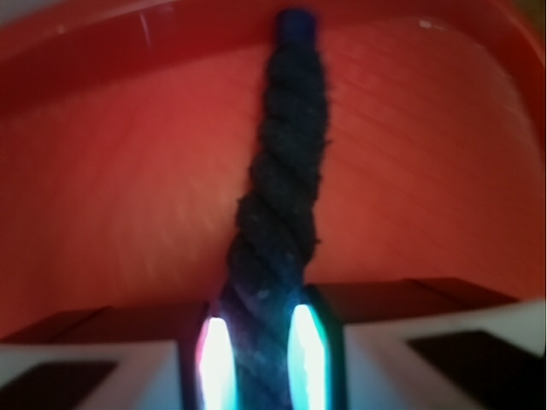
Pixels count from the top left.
depth of the surface at <157, 59>
(A) 1.2 centimeters (B) 4.2 centimeters (C) 2.3 centimeters (D) 7.9 centimeters
(D)
depth from camera for the surface at <418, 108>
(A) 8.9 centimeters (B) 13.5 centimeters
(A)
What is the depth value of the surface at <22, 123>?
(A) 16.2 centimeters (B) 3.4 centimeters (C) 1.5 centimeters (D) 7.4 centimeters
(D)
How far from the surface at <438, 108> is the surface at <22, 123>?
(A) 12.7 centimeters (B) 7.1 centimeters
(A)
